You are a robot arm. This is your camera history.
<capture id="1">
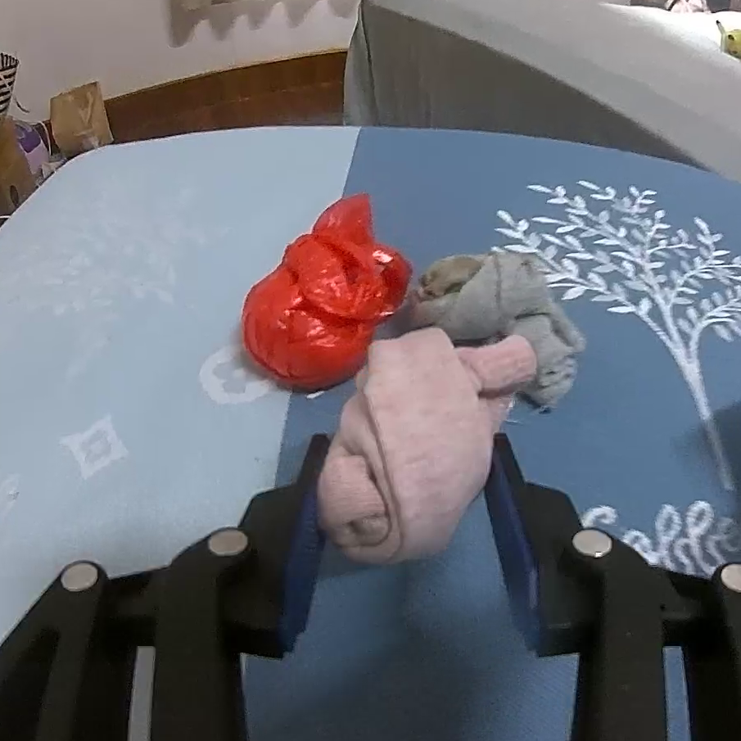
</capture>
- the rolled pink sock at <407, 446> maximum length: 50 millimeters
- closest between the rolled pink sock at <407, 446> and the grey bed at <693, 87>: the rolled pink sock
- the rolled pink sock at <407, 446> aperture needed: 33 millimeters
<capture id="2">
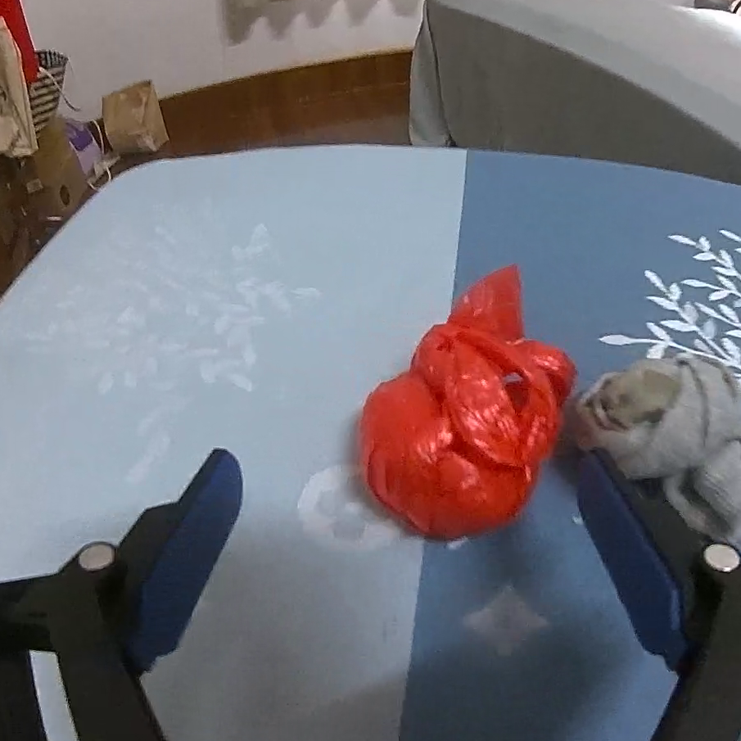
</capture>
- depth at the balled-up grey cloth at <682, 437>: 124 millimeters
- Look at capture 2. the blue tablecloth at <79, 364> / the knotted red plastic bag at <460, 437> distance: 182 millimeters
